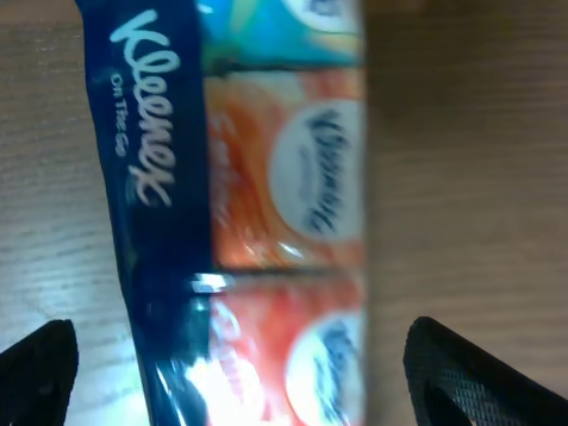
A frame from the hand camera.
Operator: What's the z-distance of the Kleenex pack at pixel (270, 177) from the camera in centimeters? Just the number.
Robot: 9.6
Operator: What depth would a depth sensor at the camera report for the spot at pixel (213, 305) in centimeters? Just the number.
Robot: 9.9
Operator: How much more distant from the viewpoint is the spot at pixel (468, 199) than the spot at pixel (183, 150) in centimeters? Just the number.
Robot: 7.6
